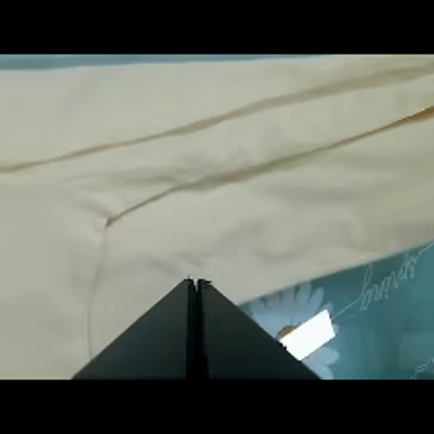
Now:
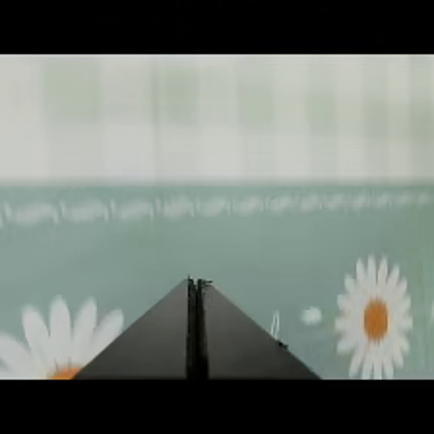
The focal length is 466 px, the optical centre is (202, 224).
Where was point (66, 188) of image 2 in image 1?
out of view
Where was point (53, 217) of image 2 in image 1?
out of view
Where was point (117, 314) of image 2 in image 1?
out of view
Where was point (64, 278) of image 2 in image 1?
out of view
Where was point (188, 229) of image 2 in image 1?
out of view
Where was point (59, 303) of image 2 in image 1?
out of view
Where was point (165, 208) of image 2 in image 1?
out of view
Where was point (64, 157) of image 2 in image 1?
out of view
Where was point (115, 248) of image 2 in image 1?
out of view
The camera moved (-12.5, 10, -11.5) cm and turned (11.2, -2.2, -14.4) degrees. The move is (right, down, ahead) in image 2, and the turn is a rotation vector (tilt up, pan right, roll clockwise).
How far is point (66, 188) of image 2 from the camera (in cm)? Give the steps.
Same point in image 1: out of view, so can't triangulate
Estimated depth ≈ 30.4 cm
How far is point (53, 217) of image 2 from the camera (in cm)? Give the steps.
Same point in image 1: out of view, so can't triangulate
Estimated depth ≈ 30.0 cm
